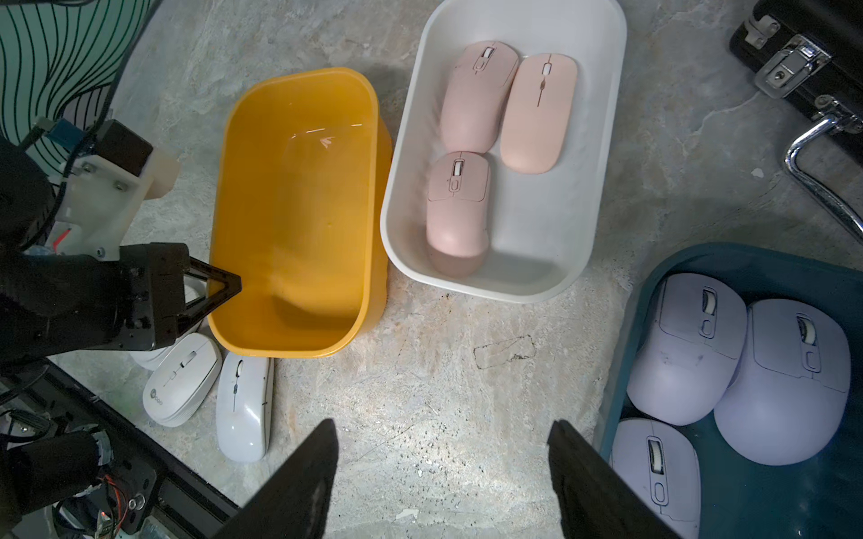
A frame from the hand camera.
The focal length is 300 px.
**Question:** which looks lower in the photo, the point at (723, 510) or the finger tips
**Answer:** the point at (723, 510)

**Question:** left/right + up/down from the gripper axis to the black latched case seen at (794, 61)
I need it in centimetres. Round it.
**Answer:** right 26 cm / up 12 cm

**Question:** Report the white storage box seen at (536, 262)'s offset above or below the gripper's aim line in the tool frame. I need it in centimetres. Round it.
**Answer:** down 3 cm

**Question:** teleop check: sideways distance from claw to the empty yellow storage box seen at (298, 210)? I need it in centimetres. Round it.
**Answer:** left 16 cm

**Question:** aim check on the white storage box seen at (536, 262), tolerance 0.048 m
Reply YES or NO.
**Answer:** NO

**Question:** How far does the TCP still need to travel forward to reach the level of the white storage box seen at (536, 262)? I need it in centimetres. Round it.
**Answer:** 19 cm

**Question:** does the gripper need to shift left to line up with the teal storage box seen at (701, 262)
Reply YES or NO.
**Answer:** NO

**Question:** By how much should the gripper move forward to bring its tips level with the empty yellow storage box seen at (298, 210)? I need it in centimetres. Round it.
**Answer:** 27 cm

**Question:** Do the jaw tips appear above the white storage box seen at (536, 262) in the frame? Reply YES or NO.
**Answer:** NO

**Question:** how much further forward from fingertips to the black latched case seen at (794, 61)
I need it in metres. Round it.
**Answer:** 0.20 m

